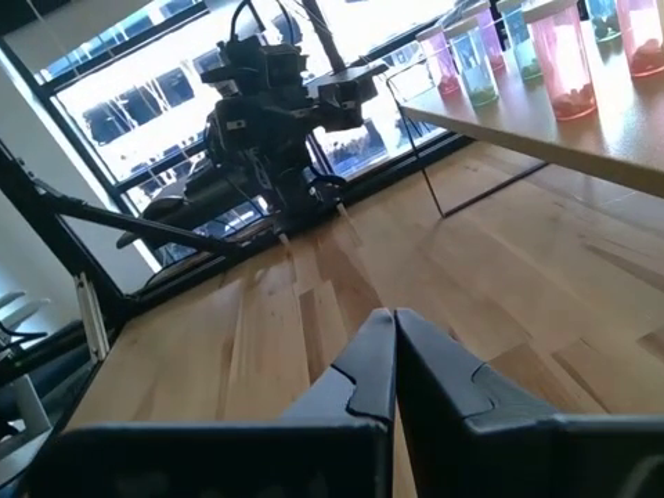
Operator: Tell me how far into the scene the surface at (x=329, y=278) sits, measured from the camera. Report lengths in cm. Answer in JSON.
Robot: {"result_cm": 55.5}
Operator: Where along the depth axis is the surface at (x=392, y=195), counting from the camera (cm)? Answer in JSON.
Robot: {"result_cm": 69.9}
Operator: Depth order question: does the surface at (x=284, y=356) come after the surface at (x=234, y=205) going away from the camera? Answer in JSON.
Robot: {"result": false}
